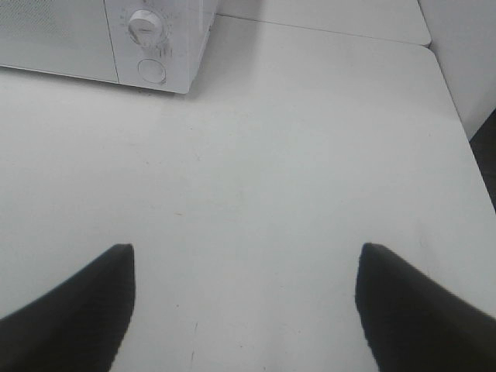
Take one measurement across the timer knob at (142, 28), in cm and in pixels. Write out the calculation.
Real size: about 3.7 cm
Edge pixels: (129, 28), (163, 28)
Size in the image = 163 - 129 = 34 px
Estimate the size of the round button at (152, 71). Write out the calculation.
Real size: about 3.4 cm
Edge pixels: (139, 71), (165, 71)
Size in the image = 165 - 139 = 26 px
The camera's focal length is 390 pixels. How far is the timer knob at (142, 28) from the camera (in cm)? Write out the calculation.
Depth = focal length * real size / size in the image = 390 * 3.7 / 34 = 42.4 cm
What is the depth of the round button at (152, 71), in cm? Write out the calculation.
Depth = focal length * real size / size in the image = 390 * 3.4 / 26 = 51.0 cm
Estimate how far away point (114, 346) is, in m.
0.102
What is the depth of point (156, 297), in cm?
35.3
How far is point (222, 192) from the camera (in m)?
0.436
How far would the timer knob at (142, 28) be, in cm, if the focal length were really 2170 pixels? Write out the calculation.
Depth = focal length * real size / size in the image = 2170 * 3.7 / 34 = 236.1 cm
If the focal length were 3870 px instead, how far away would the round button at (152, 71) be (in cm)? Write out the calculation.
Depth = focal length * real size / size in the image = 3870 * 3.4 / 26 = 506.1 cm
